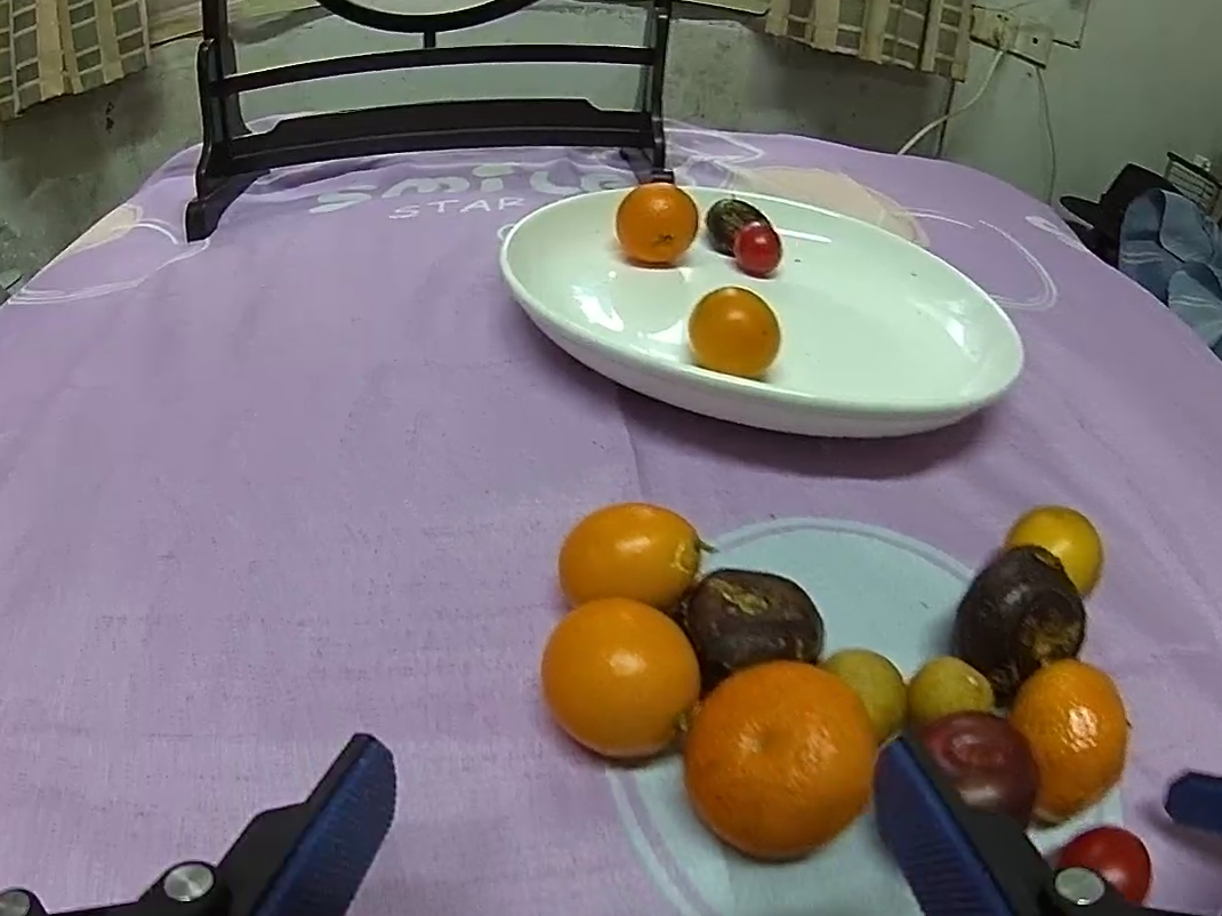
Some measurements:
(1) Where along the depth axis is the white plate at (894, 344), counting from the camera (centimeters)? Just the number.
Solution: 32.4
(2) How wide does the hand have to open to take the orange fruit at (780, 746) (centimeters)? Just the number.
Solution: 4.4
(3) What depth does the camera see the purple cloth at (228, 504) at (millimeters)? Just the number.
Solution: 212
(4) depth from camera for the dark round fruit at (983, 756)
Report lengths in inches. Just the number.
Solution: 5.5
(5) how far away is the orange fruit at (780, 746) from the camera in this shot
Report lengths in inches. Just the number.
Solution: 5.5
